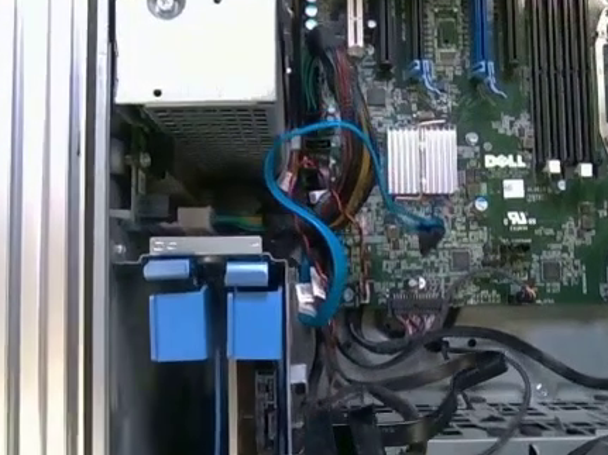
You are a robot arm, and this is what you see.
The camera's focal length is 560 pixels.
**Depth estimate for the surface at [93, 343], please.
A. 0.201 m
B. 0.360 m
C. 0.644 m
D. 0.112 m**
A

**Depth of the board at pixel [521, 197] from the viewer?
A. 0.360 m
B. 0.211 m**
A

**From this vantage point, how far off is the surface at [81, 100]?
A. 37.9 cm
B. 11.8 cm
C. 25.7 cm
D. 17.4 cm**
A

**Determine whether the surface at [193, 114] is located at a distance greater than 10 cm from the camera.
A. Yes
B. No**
A

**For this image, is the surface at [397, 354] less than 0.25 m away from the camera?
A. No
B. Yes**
A

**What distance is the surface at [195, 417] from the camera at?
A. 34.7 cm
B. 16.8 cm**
A

